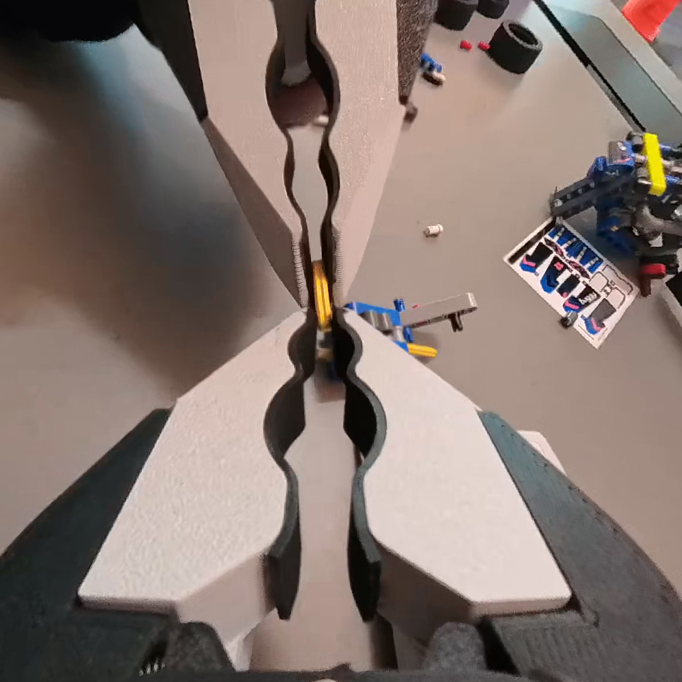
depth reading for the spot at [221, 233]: 25.3 centimetres.
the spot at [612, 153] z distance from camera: 33.6 centimetres.
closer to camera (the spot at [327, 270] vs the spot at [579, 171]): The spot at [327, 270].
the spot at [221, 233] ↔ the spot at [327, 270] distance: 11.3 centimetres.
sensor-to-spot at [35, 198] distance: 22.4 centimetres.
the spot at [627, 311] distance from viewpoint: 34.5 centimetres.
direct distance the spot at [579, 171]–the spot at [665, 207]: 9.2 centimetres.
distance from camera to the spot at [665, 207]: 34.7 centimetres.
